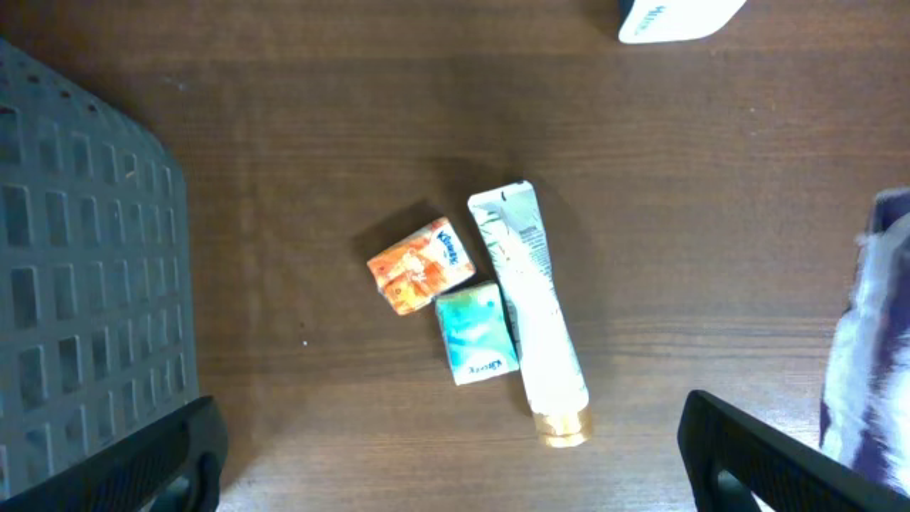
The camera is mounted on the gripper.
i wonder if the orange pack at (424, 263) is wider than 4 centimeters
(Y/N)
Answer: Y
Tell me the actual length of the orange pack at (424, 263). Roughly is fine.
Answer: The actual length of the orange pack at (424, 263) is close to 8 centimeters.
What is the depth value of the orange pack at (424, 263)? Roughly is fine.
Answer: The orange pack at (424, 263) appears at a camera distance of 37 centimeters.
